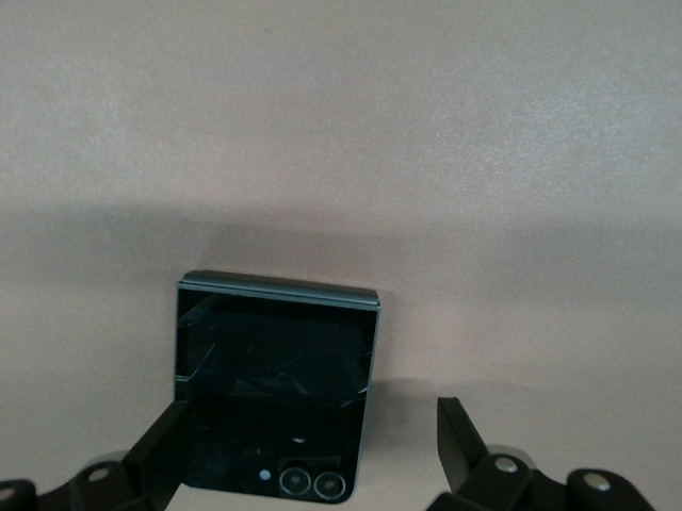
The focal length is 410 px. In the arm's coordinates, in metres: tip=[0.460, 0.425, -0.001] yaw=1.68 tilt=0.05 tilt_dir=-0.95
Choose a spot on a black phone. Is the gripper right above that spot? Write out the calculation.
Black phone: pixel (275, 383)
Going straight down, the gripper lands at: (316, 407)
Error right in the image ≈ -0.013 m
Error up in the image ≈ 0.016 m
Image right, in the arm's axes = (cos(yaw), sin(yaw)) = (cos(1.68), sin(1.68)) = (-0.109, 0.994)
Image up, in the arm's axes = (-sin(yaw), cos(yaw)) = (-0.994, -0.109)
Move = error right * image right + error up * image up = -0.013 * (-0.109, 0.994) + 0.016 * (-0.994, -0.109) = (-0.014, -0.015) m
Target = tip + move = (0.460, 0.425) + (-0.014, -0.015) = (0.446, 0.410) m
Length of the move = sqrt((-0.014)^2 + (-0.015)^2) = 0.021 m
Lined up (within 0.02 m)? 0.021 >= 0.02, so no
